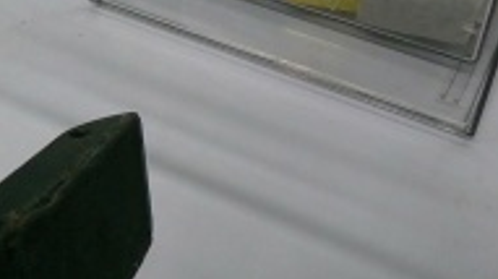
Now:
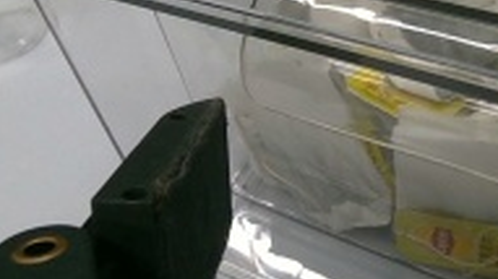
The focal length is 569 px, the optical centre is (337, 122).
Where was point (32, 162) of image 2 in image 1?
out of view
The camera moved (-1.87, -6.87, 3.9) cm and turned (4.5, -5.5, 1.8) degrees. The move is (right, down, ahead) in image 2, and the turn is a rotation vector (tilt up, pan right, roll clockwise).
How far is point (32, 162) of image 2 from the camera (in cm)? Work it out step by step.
Same point in image 1: out of view, so can't triangulate
Depth ~ 22.7 cm
